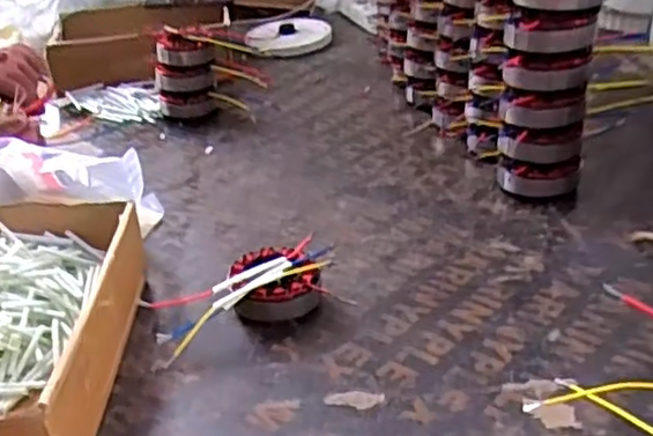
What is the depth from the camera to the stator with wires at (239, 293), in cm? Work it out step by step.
Edges: (142, 307), (312, 238)
True span parallel to the image plane ≈ 17.2 cm
Span in pixels = √((312 - 142)² + (307 - 238)²) = 183 px
Focal length ≈ 750 px
Distance = focal length × true span / span in pixels = 750 × 17.2 / 183 = 70.5 cm
